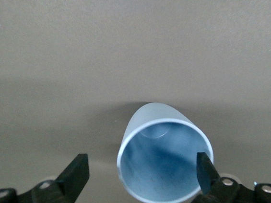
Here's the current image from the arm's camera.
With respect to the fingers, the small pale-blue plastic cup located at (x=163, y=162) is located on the right.
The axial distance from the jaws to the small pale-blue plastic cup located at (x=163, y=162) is 40 mm.
